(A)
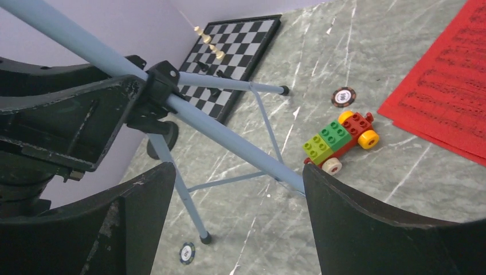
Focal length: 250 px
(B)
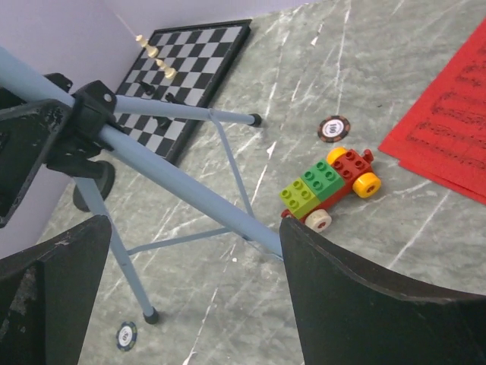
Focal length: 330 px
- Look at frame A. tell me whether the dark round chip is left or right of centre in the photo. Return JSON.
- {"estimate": "right"}
